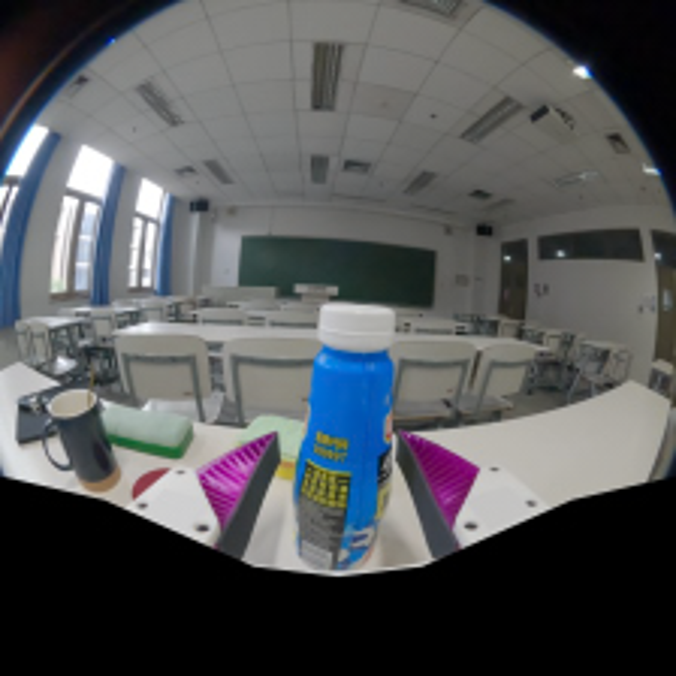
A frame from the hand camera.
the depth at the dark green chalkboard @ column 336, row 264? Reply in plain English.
Its depth is about 5.73 m.

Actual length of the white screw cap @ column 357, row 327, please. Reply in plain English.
around 0.03 m

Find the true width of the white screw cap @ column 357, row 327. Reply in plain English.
Looks like 0.02 m.

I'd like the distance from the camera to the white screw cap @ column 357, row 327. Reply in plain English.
Estimated at 0.12 m.

